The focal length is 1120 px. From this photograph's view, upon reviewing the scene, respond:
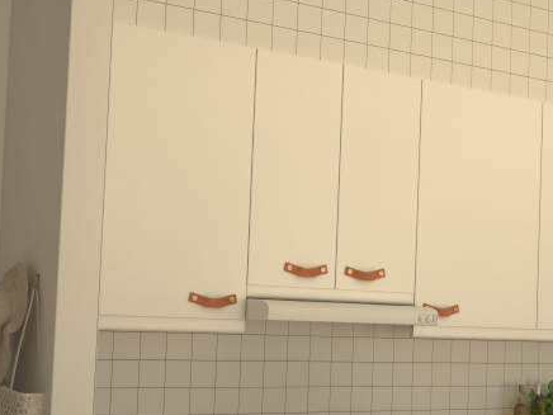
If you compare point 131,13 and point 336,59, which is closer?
point 131,13

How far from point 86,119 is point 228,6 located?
79 cm

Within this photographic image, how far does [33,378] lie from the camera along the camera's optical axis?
331 centimetres

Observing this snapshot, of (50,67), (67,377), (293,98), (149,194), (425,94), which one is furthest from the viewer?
(425,94)

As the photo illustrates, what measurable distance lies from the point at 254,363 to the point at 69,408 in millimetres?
1075

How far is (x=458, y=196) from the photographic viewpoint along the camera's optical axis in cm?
422

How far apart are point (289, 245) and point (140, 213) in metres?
0.54

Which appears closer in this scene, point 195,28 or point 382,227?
point 195,28

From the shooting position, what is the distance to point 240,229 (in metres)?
3.78

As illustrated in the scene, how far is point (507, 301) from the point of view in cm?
431

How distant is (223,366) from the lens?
4.08 meters

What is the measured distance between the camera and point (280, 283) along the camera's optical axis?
12.6 ft

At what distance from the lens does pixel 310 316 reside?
3706mm

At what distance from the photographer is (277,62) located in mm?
3887

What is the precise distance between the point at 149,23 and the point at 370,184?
96 cm

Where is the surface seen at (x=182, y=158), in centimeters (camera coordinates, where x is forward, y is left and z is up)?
(370, 30, 16)

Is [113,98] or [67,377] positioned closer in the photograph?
[67,377]

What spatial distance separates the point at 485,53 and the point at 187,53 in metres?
1.25

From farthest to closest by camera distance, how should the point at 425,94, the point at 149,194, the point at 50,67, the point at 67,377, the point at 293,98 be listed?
the point at 425,94, the point at 293,98, the point at 149,194, the point at 50,67, the point at 67,377

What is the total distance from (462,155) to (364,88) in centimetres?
49

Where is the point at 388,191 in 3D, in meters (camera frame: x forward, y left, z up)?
(4.07, -0.41, 0.06)

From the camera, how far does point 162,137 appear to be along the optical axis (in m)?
3.67

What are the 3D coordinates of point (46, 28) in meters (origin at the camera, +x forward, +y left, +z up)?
(3.46, 0.67, 0.53)
